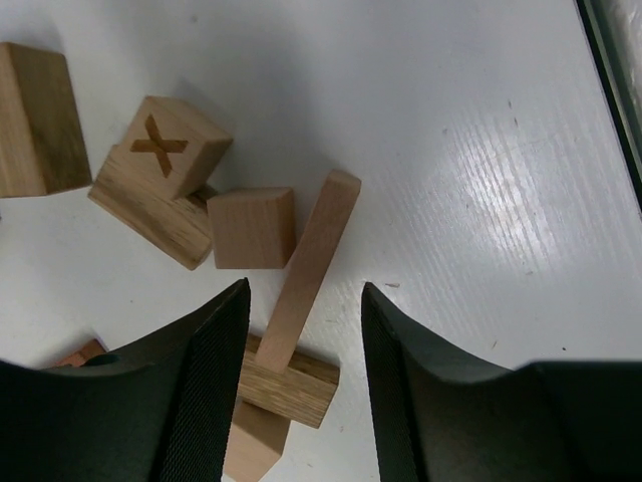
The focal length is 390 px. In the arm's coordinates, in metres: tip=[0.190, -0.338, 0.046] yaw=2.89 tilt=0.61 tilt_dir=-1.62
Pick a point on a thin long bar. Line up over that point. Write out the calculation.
Thin long bar: at (312, 251)
Spot straight below the gripper: (310, 276)
Gap right in the image ≈ 0.001 m
Gap up in the image ≈ 0.011 m
Image right, in the arm's axes = (cos(yaw), sin(yaw)) = (cos(2.89), sin(2.89)) = (-0.969, 0.249)
Image up, in the arm's axes = (-sin(yaw), cos(yaw)) = (-0.249, -0.969)
Move = gap right × image right + gap up × image up = 0.001 × (-0.969, 0.249) + 0.011 × (-0.249, -0.969) = (-0.004, -0.010) m
Target = tip + move = (0.190, -0.338) + (-0.004, -0.010) = (0.186, -0.348) m
Length of the move = √((-0.004)² + (-0.010)²) = 0.011 m
Lined up to begin with (within 0.02 m)? 0.011 < 0.02, so yes
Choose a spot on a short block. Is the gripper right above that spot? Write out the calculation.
Short block: at (293, 390)
Spot straight below the gripper: (310, 276)
Gap right in the image ≈ -0.010 m
Gap up in the image ≈ -0.067 m
Image right, in the arm's axes = (cos(yaw), sin(yaw)) = (cos(2.89), sin(2.89)) = (-0.969, 0.249)
Image up, in the arm's axes = (-sin(yaw), cos(yaw)) = (-0.249, -0.969)
Move = gap right × image right + gap up × image up = -0.010 × (-0.969, 0.249) + (-0.067) × (-0.249, -0.969) = (0.026, 0.062) m
Target = tip + move = (0.190, -0.338) + (0.026, 0.062) = (0.216, -0.276) m
Length of the move = √(0.026² + 0.062²) = 0.067 m
Lined up (within 0.02 m)? 0.067 ≥ 0.02, so no
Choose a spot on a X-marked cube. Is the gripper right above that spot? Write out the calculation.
X-marked cube: at (166, 148)
Spot straight below the gripper: (310, 276)
Gap right in the image ≈ -0.056 m
Gap up in the image ≈ 0.051 m
Image right, in the arm's axes = (cos(yaw), sin(yaw)) = (cos(2.89), sin(2.89)) = (-0.969, 0.249)
Image up, in the arm's axes = (-sin(yaw), cos(yaw)) = (-0.249, -0.969)
Move = gap right × image right + gap up × image up = -0.056 × (-0.969, 0.249) + 0.051 × (-0.249, -0.969) = (0.042, -0.063) m
Target = tip + move = (0.190, -0.338) + (0.042, -0.063) = (0.232, -0.401) m
Length of the move = √(0.042² + (-0.063)²) = 0.076 m
Lined up (within 0.02 m)? 0.076 ≥ 0.02, so no
